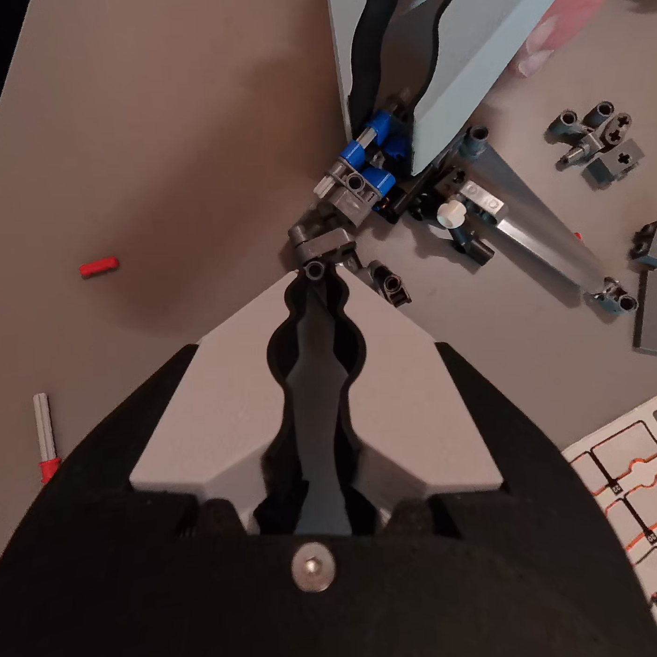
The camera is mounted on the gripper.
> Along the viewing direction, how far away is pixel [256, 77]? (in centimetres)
About 16.6 cm.
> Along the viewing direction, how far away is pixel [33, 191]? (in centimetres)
About 16.4 cm.
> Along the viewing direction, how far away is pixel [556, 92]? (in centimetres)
About 16.4 cm.
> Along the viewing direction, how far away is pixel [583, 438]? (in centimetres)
About 15.4 cm.
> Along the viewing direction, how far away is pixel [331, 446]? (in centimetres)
About 15.6 cm.
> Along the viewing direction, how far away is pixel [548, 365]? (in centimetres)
About 15.7 cm.
